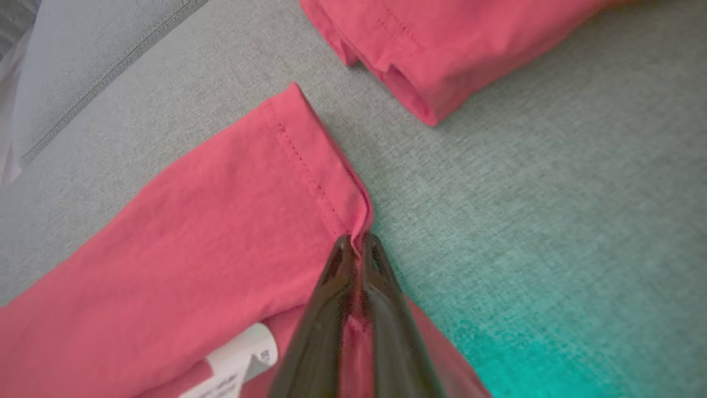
<question>Tell me whether the spot at pixel <485, 382> is closer to the camera than the spot at pixel <92, 367>.</question>
<answer>Yes.</answer>
<question>I want to know how far the garment at <194, 237> is from the camera.</question>
<answer>I'd estimate 11.2 cm.</answer>
<question>is the spot at pixel <95, 282> nearer to camera compared to the spot at pixel <433, 19></question>
<answer>No.</answer>
